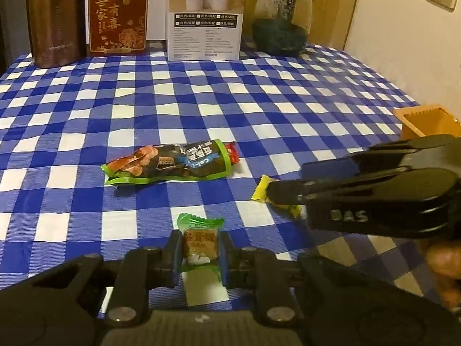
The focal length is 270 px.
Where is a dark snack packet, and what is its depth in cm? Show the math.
Position in the image: (169, 166)
Edges: (102, 170), (237, 157)
Apparent span = sqrt((237 - 102)^2 + (170 - 157)^2) = 136 px
Real span: about 11.8 cm
Depth = focal length * real span / apparent span = 270 * 11.8 / 136 = 23.4 cm
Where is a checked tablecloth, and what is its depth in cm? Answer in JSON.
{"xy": [173, 93], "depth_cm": 35.2}
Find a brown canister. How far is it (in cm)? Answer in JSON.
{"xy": [56, 13], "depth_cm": 35.2}
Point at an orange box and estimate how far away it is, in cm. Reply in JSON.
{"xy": [427, 120], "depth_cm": 28.9}
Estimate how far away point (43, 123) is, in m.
0.279
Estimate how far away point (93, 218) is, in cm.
19.4
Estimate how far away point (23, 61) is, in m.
0.429
